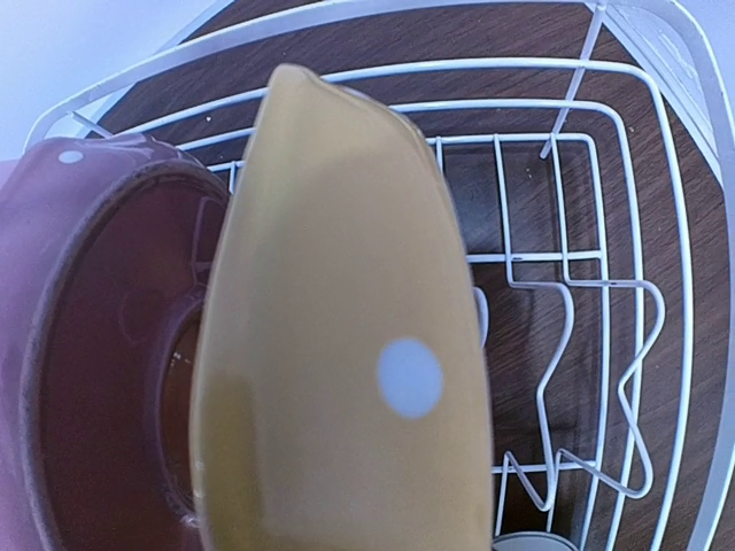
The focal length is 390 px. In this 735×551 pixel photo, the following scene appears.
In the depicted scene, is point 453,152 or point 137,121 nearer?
point 453,152

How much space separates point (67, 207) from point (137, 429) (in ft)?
0.179

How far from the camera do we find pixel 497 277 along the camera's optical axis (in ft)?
0.665

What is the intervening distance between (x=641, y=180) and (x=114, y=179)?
0.246m

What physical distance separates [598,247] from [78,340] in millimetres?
226

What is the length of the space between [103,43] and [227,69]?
5.35 inches

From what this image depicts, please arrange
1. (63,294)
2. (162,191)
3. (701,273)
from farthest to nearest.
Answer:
(701,273) > (162,191) > (63,294)

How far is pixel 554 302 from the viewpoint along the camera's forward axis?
19.5 centimetres

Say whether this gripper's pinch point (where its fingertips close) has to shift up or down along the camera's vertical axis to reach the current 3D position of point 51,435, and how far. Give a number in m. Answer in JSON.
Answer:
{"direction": "up", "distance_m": 0.024}

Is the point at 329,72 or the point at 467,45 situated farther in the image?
the point at 329,72

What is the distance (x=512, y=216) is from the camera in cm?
20.2

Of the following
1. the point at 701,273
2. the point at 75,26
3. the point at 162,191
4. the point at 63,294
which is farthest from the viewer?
the point at 75,26

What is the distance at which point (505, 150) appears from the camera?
0.670ft

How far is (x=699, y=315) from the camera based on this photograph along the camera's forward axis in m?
0.173

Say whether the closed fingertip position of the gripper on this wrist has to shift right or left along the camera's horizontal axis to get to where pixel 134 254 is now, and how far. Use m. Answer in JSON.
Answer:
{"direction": "left", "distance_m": 0.059}

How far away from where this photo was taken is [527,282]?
19.7 cm

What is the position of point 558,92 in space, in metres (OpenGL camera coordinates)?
(0.111, 0.108, -0.198)

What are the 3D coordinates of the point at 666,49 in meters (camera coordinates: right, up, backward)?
(0.214, 0.163, -0.194)

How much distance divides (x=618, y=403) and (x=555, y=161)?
0.466 ft

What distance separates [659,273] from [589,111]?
103mm

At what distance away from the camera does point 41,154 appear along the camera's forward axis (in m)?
0.071

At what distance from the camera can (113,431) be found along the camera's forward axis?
6.9 cm

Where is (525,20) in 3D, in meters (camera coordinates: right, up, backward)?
(0.099, 0.165, -0.204)

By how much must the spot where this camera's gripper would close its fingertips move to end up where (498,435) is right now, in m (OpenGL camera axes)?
(0.069, -0.037, -0.106)

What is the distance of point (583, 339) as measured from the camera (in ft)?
0.623

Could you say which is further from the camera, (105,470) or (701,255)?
(701,255)

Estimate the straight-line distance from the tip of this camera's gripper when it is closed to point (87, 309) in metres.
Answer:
0.081
